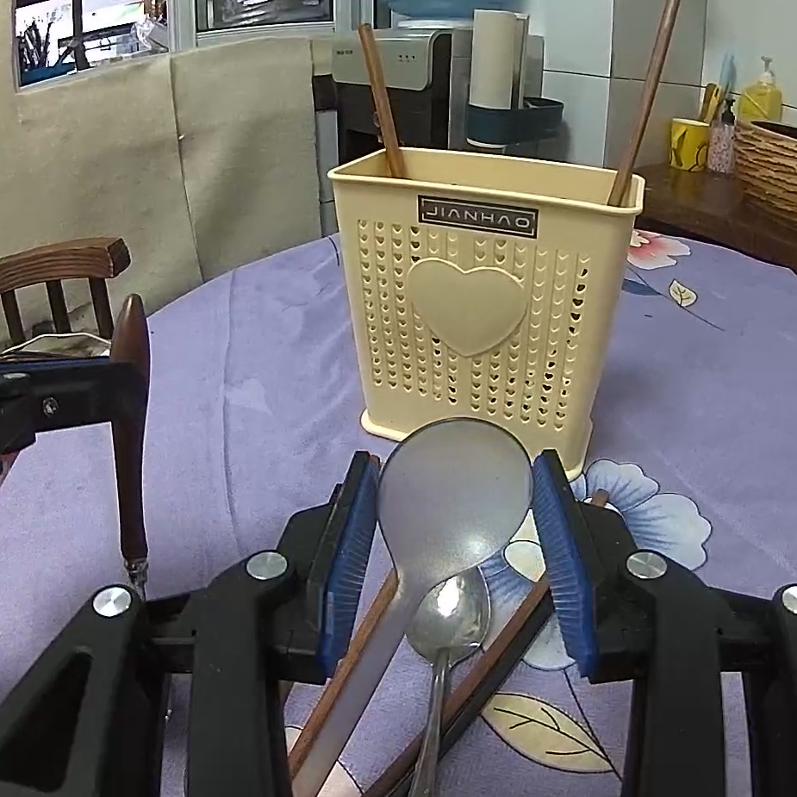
Question: If the camera wanted to lean toward the purple flowered cloth @ x=776, y=434, which way would it lean, left or right?
Answer: Right.

Question: To push the purple flowered cloth @ x=776, y=434 off the nearer of the photo's left and right edges, which side of it do I poke, right or left?
Answer: Left.

